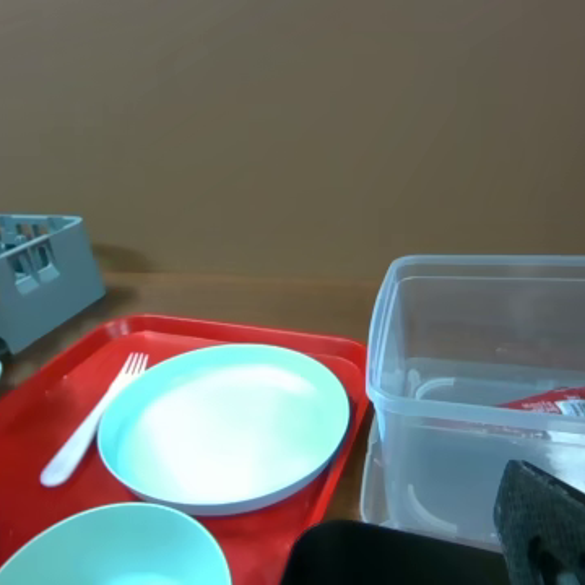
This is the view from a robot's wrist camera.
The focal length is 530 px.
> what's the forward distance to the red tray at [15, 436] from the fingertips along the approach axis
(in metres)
0.262 m ahead.
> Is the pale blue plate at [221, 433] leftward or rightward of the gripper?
The pale blue plate at [221, 433]? left.
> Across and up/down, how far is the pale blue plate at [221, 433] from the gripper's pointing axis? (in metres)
Move 0.018 m left and 0.188 m down.
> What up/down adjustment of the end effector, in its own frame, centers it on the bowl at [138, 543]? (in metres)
Move the gripper 0.165 m down.
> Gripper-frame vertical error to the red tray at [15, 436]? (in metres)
It's 0.210 m down.
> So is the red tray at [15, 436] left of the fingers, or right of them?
Easy: left.
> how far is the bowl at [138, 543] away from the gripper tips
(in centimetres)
21.4 cm.
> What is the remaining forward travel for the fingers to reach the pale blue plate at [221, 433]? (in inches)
Around 9.5 in forward.
